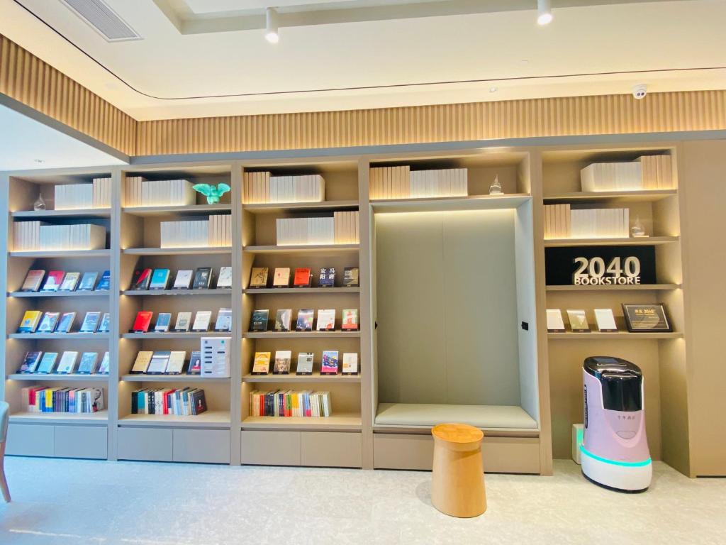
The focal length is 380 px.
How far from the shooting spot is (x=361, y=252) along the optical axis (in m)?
3.44

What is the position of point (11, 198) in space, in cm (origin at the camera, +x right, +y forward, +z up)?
(-352, 378, 74)

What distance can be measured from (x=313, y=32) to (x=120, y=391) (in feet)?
11.6

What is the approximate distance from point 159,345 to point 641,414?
4.43m

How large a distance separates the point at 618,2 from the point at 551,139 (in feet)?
4.08

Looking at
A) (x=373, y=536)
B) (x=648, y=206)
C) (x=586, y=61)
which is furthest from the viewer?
(x=648, y=206)

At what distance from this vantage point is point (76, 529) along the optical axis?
254 cm

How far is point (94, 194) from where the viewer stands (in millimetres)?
3764

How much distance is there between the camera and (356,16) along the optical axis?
96.7 inches

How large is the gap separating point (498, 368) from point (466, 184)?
1808 mm

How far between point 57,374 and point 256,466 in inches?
85.4

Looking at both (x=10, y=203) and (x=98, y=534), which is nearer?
(x=98, y=534)

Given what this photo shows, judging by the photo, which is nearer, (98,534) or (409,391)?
(98,534)

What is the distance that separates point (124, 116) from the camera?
3752 millimetres

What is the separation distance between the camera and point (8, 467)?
3383 millimetres

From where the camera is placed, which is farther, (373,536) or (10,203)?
(10,203)

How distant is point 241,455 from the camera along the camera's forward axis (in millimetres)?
3447

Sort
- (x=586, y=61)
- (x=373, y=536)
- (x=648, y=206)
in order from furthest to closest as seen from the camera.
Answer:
(x=648, y=206), (x=586, y=61), (x=373, y=536)

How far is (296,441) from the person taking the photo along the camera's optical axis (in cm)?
340

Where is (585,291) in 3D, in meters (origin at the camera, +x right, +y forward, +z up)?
(2.13, 3.60, -0.18)

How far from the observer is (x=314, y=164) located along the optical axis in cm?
355

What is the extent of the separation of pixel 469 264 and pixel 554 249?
0.77 metres

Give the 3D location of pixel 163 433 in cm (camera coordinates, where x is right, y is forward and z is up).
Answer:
(-186, 352, -150)
